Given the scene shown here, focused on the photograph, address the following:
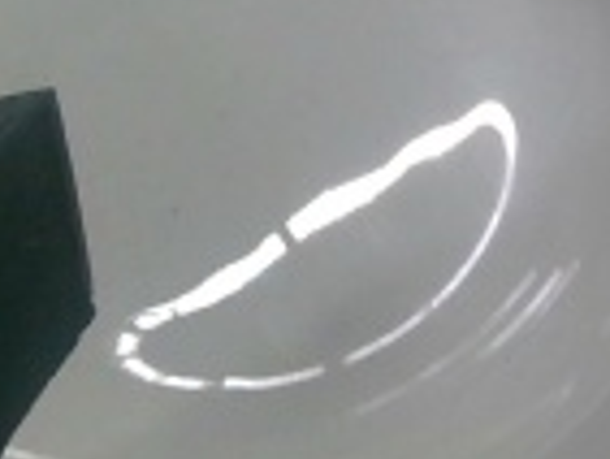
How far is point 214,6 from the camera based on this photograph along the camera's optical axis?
16.6 centimetres

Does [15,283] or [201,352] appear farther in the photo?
[201,352]

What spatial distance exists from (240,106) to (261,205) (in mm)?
18

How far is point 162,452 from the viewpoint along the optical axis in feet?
0.450

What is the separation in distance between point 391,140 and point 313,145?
0.042 feet

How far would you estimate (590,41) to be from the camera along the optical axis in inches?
6.12

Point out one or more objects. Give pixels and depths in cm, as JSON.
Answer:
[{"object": "plate", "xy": [292, 123], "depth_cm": 15.7}]

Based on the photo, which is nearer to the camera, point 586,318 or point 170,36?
point 586,318

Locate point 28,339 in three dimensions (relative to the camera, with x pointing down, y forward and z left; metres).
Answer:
(0.009, 0.083, 0.022)

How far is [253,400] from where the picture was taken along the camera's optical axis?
0.141 metres

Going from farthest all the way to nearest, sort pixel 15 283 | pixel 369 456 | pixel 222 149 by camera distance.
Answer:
pixel 222 149 > pixel 369 456 > pixel 15 283

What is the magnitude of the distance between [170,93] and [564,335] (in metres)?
0.075

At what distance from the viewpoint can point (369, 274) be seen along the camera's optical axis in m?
0.146

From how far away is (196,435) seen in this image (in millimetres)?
139

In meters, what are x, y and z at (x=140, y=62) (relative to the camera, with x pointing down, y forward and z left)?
(-0.028, 0.163, 0.026)

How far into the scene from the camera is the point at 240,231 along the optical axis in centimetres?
15.1

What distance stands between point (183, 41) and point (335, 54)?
0.025 metres

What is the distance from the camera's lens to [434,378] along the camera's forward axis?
0.139 metres
